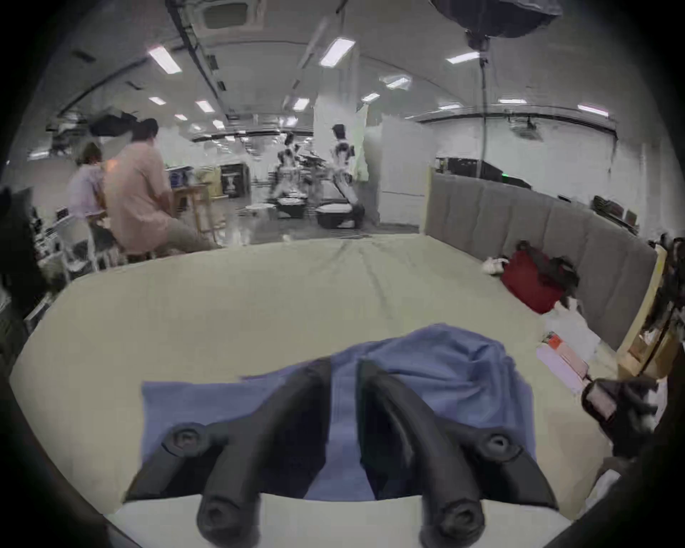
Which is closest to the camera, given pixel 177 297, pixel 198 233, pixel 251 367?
pixel 251 367

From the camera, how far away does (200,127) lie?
4.450 metres

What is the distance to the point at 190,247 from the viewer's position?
3.765 feet

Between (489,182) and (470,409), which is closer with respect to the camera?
(470,409)

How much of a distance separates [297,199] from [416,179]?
2049mm

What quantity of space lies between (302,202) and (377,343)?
3447 millimetres

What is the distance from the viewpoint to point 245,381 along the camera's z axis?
0.796ft

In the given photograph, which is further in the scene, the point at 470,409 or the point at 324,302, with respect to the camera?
the point at 324,302

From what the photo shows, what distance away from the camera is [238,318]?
0.371 metres

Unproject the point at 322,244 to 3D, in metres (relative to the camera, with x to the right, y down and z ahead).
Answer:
(-0.080, -0.117, 0.788)

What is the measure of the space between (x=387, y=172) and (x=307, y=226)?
1.448 metres

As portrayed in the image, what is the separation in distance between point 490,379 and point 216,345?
0.454m

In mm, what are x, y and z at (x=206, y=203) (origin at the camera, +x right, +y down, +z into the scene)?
(-1431, -748, 1743)

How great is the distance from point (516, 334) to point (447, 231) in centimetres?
67.0

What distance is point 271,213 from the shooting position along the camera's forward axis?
128.75 inches

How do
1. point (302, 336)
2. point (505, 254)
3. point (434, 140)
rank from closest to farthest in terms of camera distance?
1. point (302, 336)
2. point (505, 254)
3. point (434, 140)

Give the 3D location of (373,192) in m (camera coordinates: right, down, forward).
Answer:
(0.482, -1.322, 3.089)

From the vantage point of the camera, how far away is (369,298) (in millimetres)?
468

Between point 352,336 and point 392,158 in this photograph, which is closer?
point 352,336

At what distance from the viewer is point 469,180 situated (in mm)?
724

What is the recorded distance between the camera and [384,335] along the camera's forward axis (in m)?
0.359

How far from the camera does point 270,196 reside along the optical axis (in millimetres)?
3293

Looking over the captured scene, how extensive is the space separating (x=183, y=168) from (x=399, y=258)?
185.3 centimetres
